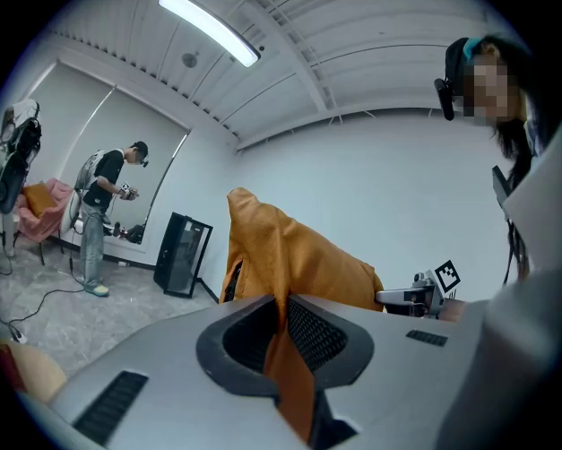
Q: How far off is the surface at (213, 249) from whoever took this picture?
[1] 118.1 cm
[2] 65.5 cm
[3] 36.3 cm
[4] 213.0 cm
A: [4] 213.0 cm
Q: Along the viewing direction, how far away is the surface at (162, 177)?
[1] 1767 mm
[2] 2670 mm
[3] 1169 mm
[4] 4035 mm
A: [1] 1767 mm
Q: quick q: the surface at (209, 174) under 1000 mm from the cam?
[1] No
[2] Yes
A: [1] No
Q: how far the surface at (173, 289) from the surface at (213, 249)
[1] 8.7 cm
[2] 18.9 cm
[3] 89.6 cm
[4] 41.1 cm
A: [3] 89.6 cm
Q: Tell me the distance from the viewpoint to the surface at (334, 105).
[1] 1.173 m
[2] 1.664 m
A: [1] 1.173 m
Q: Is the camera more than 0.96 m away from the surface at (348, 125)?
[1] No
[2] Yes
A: [2] Yes
